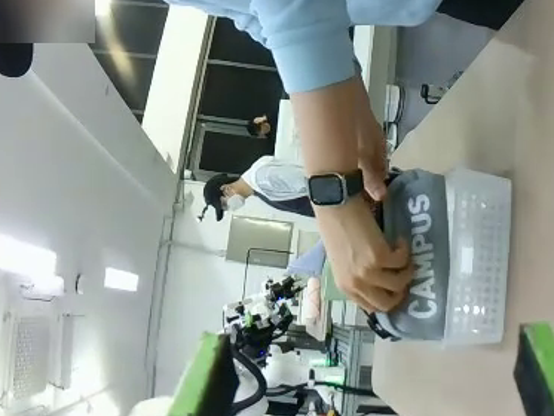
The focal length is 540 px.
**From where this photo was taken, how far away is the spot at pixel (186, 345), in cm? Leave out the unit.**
544.0

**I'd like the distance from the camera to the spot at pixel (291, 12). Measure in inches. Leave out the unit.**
20.9

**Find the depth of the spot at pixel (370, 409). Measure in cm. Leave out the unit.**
249.3

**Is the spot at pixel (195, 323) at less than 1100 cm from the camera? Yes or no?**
yes

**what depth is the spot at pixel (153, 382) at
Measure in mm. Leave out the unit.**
5388

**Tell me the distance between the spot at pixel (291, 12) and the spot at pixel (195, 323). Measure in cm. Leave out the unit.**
521.0

